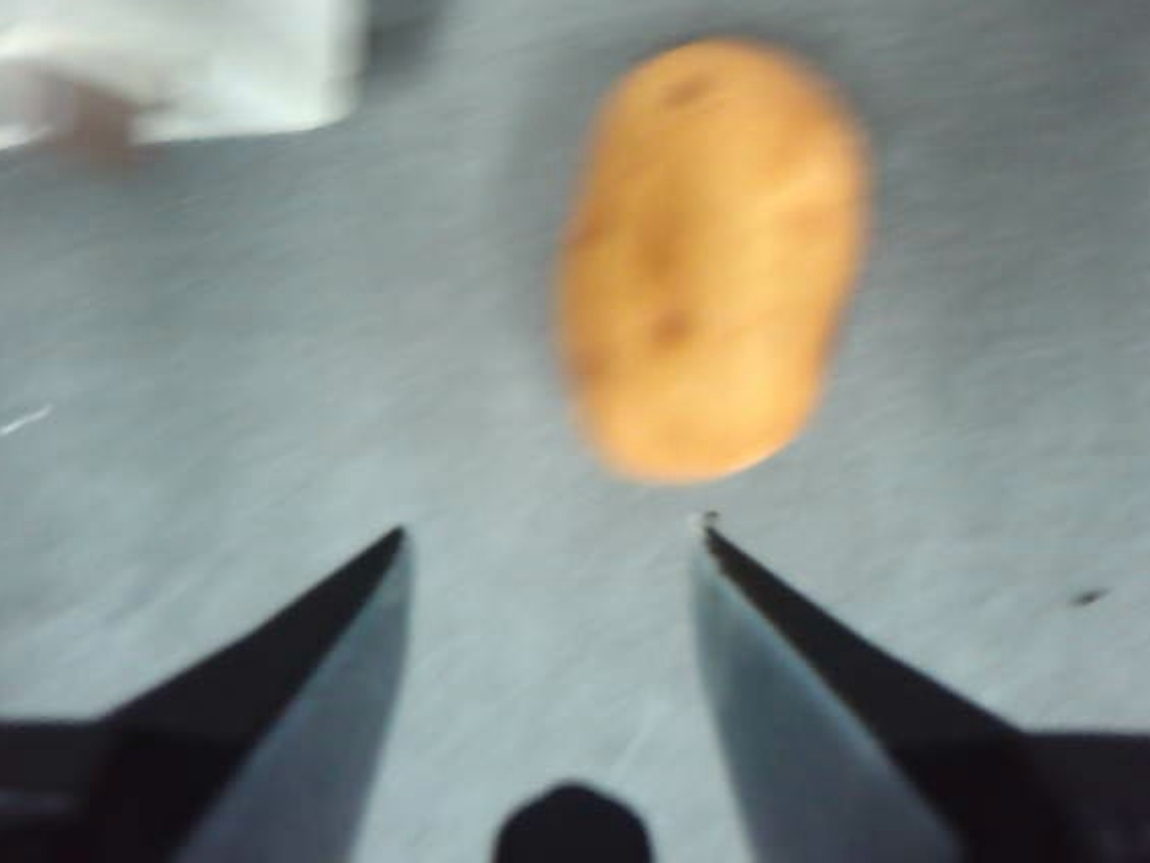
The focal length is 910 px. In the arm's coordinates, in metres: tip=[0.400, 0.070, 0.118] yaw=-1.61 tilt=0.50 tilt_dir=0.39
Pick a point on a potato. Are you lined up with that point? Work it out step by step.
Potato: pixel (713, 259)
Where the gripper would land: (647, 504)
Gap right in the picture ≈ 0.019 m
Gap up in the picture ≈ 0.054 m
Picture right, in the arm's axes = (cos(yaw), sin(yaw)) = (cos(-1.61), sin(-1.61)) = (-0.039, -0.999)
Picture up, in the arm's axes = (-sin(yaw), cos(yaw)) = (0.999, -0.039)
Move = gap right * picture right + gap up * picture up = 0.019 * (-0.039, -0.999) + 0.054 * (0.999, -0.039) = (0.053, -0.021) m
Target = tip + move = (0.400, 0.070) + (0.053, -0.021) = (0.453, 0.049) m
Distance to move = sqrt(0.053^2 + (-0.021)^2) = 0.057 m
Lined up (within 0.02 m)? 0.057 >= 0.02, so no
